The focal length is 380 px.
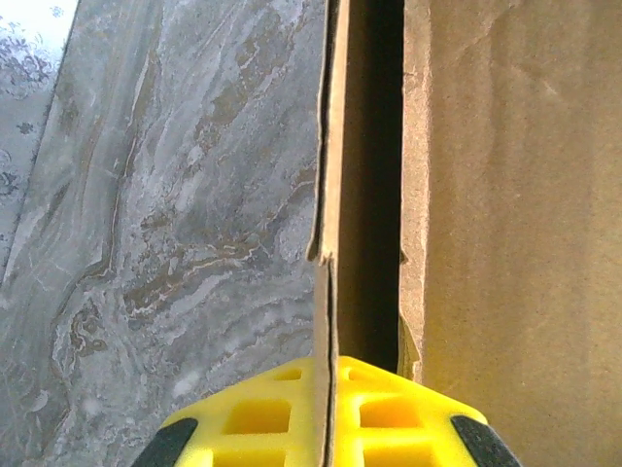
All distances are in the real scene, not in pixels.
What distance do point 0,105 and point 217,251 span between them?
255mm

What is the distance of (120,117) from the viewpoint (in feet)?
1.140

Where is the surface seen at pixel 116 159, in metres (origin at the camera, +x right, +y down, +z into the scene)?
(-0.183, -0.069, 0.347)

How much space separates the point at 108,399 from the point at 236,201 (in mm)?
217

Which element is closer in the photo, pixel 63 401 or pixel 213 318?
pixel 213 318

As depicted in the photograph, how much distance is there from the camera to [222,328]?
29.9 centimetres

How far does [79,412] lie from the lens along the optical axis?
35.1 cm

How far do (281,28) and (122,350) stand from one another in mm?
301

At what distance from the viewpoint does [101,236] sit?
0.350 metres

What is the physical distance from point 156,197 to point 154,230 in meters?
0.028

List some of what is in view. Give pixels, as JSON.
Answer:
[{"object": "broad panel", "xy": [515, 214]}]

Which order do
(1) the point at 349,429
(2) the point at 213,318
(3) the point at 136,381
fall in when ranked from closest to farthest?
(1) the point at 349,429, (2) the point at 213,318, (3) the point at 136,381

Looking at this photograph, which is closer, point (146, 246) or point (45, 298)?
point (146, 246)

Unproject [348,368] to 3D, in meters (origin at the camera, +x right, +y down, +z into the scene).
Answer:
(0.007, 0.029, 0.082)

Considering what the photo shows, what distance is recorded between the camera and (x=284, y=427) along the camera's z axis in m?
0.072

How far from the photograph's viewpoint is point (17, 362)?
0.385 metres

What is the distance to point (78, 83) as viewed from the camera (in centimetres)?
36.9

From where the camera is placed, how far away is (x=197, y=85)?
12.49 inches
